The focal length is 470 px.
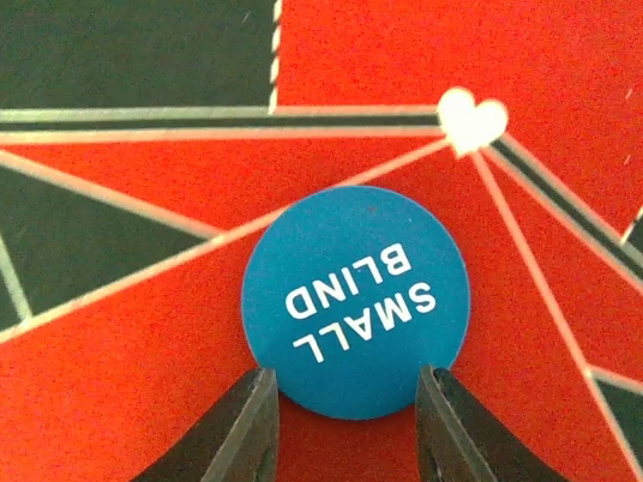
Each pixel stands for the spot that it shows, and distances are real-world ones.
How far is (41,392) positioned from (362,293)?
6.8cm

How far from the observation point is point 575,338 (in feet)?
0.34

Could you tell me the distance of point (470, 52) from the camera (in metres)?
0.11

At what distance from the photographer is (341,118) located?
0.346 feet

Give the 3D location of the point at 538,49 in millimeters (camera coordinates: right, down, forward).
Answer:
(53, -46, 110)

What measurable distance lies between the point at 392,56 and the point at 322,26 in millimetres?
18

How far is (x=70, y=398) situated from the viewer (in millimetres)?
97

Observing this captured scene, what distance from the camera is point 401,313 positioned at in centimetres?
9.6

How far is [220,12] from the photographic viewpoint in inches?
4.21

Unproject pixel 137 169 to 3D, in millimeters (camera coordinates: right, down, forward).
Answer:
(-40, -16, 102)

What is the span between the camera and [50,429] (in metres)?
0.10

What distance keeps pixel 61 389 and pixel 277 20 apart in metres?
0.09

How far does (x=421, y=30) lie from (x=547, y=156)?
0.138 feet

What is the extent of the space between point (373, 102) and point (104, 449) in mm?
93

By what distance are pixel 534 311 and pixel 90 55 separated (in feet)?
0.38

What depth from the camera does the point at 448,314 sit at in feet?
0.32

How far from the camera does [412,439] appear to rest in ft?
0.32

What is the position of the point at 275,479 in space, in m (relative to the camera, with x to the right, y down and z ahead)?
(-0.009, 0.048, 0.097)
